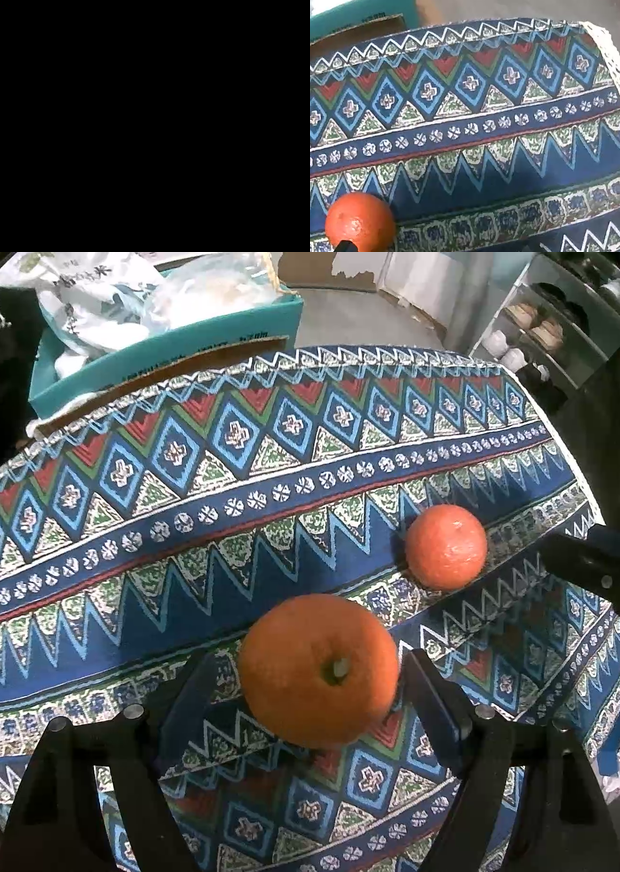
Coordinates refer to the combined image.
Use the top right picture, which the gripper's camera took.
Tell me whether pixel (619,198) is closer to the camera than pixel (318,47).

yep

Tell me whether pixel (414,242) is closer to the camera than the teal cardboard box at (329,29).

yep

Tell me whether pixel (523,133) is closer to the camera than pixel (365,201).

nope

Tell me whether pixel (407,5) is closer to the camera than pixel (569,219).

nope

